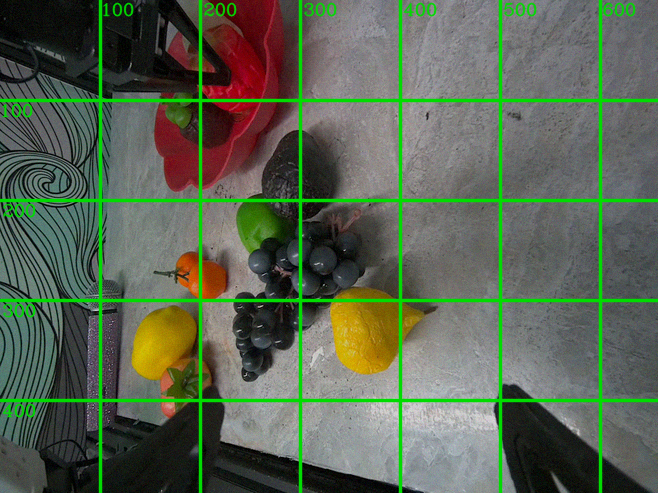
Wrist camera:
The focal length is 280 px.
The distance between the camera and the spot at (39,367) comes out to 62.0 centimeters.
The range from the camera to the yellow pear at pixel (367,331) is 16.5 centimeters.
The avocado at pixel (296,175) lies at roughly 21.3 centimeters from the camera.
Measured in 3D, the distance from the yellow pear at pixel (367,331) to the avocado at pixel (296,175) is 11.9 centimeters.
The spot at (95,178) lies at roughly 74.9 centimeters from the camera.
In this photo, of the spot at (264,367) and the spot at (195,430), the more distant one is the spot at (264,367).
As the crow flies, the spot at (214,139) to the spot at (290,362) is 25.9 centimeters.
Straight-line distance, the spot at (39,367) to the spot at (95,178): 40.2 centimeters.
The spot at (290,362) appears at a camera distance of 27.2 centimeters.
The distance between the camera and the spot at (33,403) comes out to 60.8 centimeters.
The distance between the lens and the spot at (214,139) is 35.1 centimeters.
